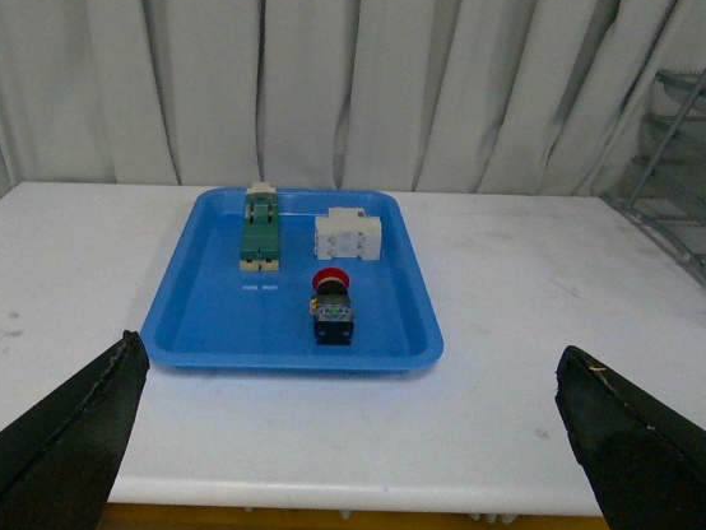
<question>Am I to the right of the blue plastic tray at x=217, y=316, meaning I should slide left?
(a) No (b) Yes</question>
<answer>(b) Yes</answer>
<question>How far does the TCP still need to travel forward to reach the level of the blue plastic tray?
(a) 56.1 cm (b) 96.9 cm (c) 32.5 cm</question>
<answer>(c) 32.5 cm</answer>
